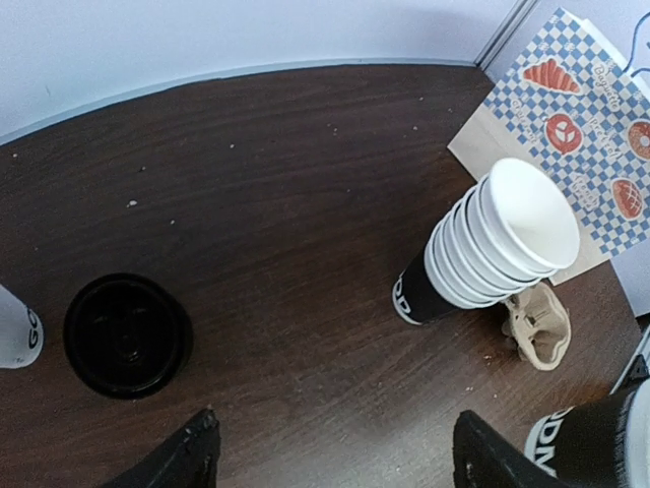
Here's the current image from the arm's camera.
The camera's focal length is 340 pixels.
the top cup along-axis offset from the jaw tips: 0.158 m.
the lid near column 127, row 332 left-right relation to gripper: Left.
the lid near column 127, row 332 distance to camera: 0.214 m.
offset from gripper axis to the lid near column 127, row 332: 0.153 m to the left, 0.054 m down.
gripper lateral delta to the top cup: 0.144 m to the right.
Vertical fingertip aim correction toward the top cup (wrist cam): Up.
